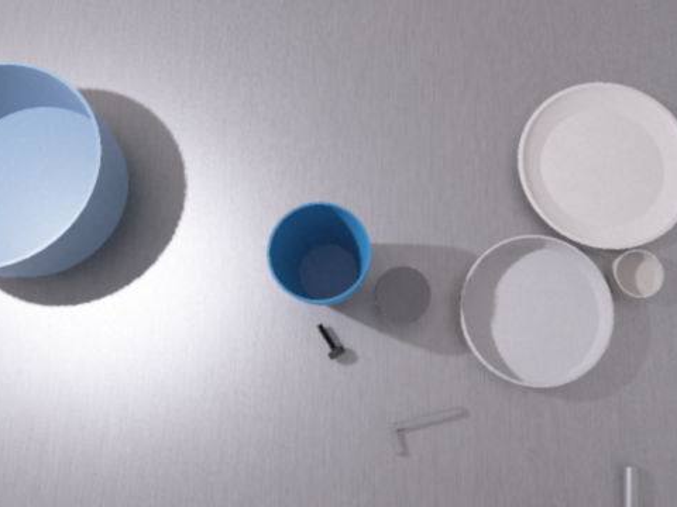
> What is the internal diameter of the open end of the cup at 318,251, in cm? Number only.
7.1
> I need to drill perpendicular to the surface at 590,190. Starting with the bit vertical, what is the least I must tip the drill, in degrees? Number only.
0
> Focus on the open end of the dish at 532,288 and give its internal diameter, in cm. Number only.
11.9
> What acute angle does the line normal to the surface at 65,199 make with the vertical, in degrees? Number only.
0
